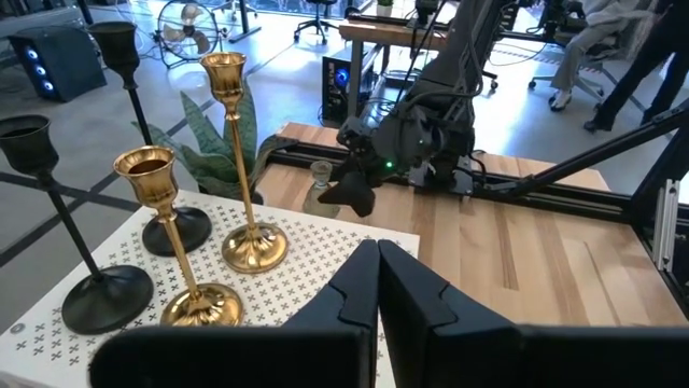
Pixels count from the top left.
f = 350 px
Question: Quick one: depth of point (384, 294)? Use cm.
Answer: 8.9 centimeters.

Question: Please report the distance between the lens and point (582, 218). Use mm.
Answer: 673 millimeters.

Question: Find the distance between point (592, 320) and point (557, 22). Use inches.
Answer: 61.7 inches.

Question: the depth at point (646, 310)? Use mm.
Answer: 512 millimeters.

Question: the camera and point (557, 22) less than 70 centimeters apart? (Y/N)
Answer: N.

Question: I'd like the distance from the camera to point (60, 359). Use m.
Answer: 0.266 meters.

